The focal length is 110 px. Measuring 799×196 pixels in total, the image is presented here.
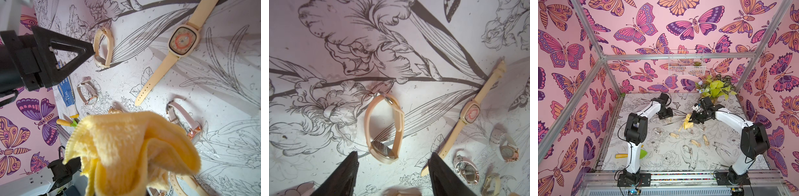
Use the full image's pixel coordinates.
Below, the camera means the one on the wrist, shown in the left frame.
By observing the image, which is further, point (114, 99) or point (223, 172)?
point (114, 99)

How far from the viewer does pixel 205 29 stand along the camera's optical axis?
0.14 metres

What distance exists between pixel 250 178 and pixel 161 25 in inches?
8.66

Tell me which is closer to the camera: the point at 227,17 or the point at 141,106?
the point at 227,17

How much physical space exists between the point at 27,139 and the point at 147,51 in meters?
0.76

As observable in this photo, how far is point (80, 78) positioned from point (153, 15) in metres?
0.27

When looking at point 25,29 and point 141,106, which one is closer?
point 141,106

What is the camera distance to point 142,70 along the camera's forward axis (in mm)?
202

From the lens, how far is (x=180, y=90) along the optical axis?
0.17 metres

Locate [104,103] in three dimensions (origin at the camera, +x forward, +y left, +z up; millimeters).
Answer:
(299, 74, -14)

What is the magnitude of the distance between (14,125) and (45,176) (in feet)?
1.11

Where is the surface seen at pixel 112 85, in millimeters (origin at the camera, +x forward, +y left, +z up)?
(259, 44, 28)

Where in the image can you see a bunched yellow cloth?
[133, 144]

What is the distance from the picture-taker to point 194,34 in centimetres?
13.9

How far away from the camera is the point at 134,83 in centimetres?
22.0

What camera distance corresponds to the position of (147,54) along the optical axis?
188 mm

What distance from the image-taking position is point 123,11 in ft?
0.63

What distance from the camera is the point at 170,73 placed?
175mm
